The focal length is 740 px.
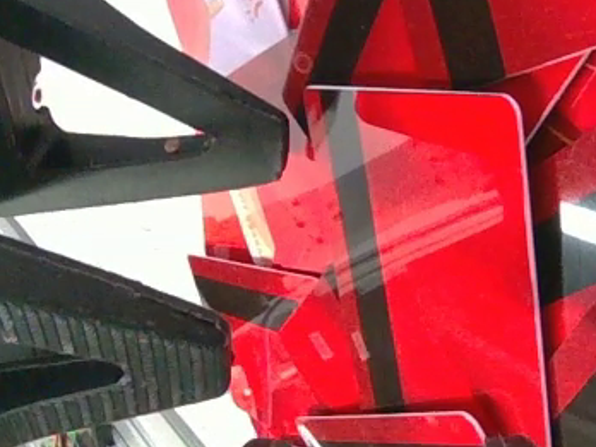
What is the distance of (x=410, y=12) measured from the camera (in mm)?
112

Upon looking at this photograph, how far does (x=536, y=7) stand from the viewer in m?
0.092

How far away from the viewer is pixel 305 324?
174 mm

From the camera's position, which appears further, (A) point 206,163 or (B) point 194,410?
(B) point 194,410

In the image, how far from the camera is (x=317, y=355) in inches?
6.82

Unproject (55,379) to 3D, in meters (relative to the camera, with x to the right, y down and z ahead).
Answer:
(-0.037, 0.024, 0.120)

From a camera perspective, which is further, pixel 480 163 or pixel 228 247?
pixel 228 247

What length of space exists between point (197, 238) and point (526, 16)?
160mm

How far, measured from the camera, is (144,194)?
0.164 metres

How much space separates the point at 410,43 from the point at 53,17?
0.066 meters

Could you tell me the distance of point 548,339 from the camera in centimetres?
10.4

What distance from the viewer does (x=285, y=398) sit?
0.652 ft

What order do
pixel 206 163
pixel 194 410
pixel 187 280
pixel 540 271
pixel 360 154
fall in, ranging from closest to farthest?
pixel 540 271, pixel 360 154, pixel 206 163, pixel 187 280, pixel 194 410

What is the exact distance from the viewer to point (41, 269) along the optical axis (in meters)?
0.104

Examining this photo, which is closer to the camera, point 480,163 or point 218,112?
point 480,163

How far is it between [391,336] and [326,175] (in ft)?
0.111

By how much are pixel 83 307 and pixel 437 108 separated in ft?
0.192

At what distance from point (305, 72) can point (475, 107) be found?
1.92 inches

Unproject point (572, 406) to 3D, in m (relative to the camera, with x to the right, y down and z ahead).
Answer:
(0.040, 0.027, 0.104)

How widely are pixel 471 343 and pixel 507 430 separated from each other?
1.5 cm

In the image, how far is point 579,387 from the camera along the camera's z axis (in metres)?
0.102

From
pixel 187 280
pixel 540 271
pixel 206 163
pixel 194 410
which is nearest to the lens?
pixel 540 271

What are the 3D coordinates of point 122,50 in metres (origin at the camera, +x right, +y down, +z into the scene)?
(-0.032, -0.032, 0.139)
